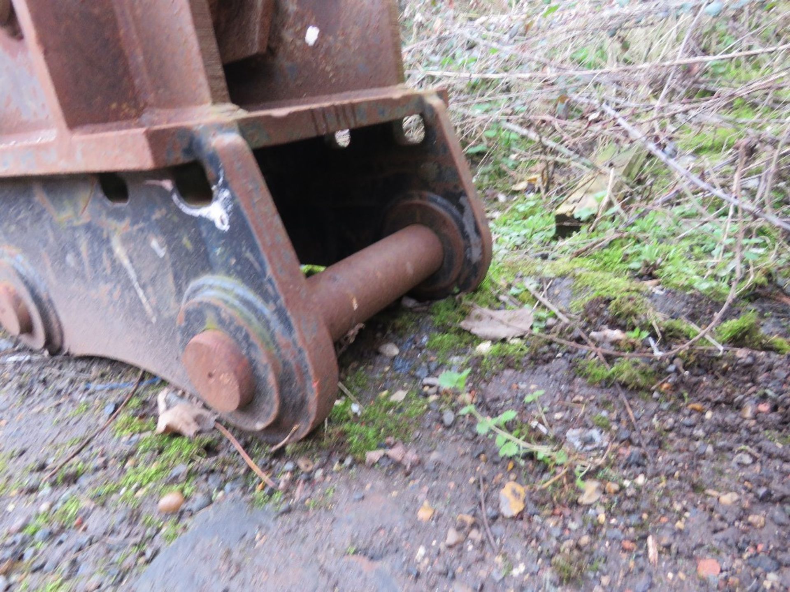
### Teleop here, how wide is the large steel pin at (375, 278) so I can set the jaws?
7.5 centimeters

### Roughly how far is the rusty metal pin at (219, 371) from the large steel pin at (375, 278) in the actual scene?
24.0 centimeters

